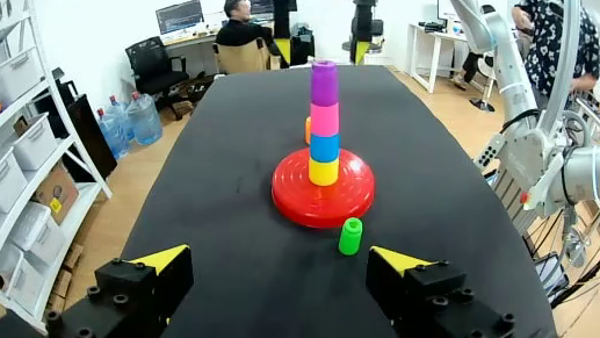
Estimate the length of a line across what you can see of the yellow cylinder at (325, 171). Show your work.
Physical size ≈ 4.5 cm
Endpoints: (309, 171), (338, 171)
Size in pixels = 338 - 309 = 29 px
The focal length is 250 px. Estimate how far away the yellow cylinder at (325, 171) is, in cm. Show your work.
Depth = focal length × physical size / size in pixels = 250 × 4.5 / 29 = 38.8 cm
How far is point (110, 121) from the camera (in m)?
1.767
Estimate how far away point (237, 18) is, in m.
1.834
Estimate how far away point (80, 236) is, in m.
1.179
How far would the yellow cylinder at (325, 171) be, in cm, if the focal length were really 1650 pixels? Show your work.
Depth = focal length × physical size / size in pixels = 1650 × 4.5 / 29 = 256.0 cm
